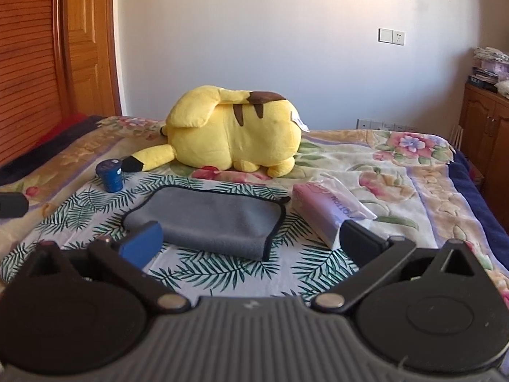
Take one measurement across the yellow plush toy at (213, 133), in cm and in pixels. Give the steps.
Physical size: about 22.0 cm
Edge pixels: (212, 166), (215, 87)
Size in the image = sqrt((215 - 212)^2 + (166 - 87)^2) = 79 px
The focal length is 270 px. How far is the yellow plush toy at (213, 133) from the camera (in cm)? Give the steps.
Distance from the camera = focal length * physical size / size in the image = 270 * 22.0 / 79 = 75.2 cm
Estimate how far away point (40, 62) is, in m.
0.71
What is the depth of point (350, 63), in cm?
149.5
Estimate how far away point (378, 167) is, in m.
0.75
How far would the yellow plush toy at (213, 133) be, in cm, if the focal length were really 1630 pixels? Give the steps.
Distance from the camera = focal length * physical size / size in the image = 1630 * 22.0 / 79 = 453.9 cm
